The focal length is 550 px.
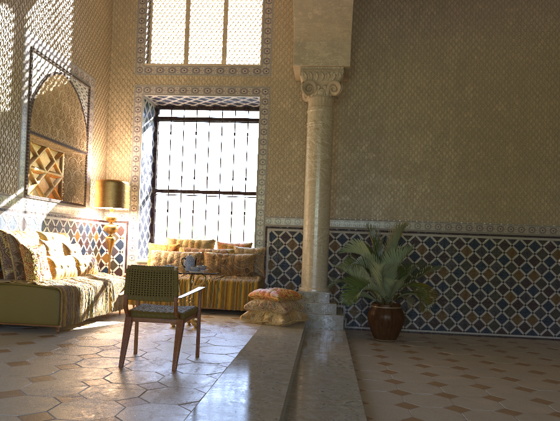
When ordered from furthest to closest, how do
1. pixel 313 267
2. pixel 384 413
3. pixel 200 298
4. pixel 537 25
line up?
pixel 537 25, pixel 313 267, pixel 200 298, pixel 384 413

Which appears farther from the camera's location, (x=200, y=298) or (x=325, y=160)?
(x=325, y=160)

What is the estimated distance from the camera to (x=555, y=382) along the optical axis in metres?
8.05

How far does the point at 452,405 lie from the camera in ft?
21.7

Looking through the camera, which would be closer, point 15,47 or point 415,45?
point 15,47

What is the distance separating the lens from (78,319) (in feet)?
29.1

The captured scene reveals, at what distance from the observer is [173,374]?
6.11 meters

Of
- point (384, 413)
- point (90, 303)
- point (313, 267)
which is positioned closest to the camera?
point (384, 413)

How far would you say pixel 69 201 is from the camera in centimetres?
1179

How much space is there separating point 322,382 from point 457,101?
8273 millimetres

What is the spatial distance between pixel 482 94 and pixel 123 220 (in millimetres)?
8835

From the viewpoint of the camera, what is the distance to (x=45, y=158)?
36.1 ft

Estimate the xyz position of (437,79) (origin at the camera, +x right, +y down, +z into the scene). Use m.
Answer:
(3.59, -2.98, 12.76)

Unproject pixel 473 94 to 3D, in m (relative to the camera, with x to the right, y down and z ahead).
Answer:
(4.38, -2.62, 12.66)

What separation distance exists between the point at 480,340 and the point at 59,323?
8469mm

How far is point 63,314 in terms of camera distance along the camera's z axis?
330 inches

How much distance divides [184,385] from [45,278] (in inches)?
169

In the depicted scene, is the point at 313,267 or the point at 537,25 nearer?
the point at 313,267

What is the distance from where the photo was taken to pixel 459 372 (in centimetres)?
850

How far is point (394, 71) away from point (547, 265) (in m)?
5.57

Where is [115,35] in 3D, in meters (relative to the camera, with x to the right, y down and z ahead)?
(-3.96, -4.19, 13.45)

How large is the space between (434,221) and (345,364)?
5.68 m

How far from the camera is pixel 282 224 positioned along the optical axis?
42.0ft
